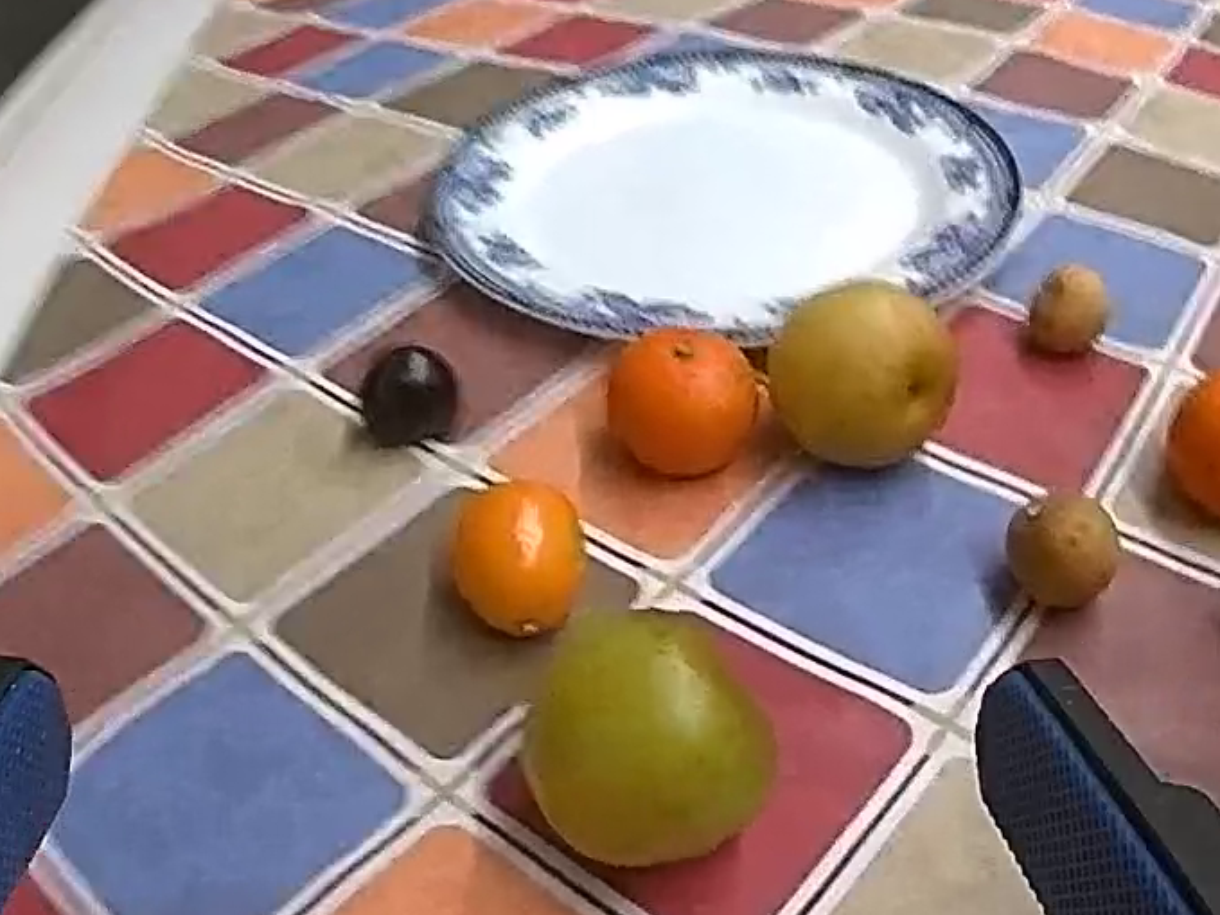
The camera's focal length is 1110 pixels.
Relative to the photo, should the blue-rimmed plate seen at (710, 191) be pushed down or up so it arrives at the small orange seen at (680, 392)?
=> Down.
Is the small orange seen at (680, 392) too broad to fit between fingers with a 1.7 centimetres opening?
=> Yep.
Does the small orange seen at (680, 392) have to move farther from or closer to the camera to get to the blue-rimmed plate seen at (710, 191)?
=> Farther.
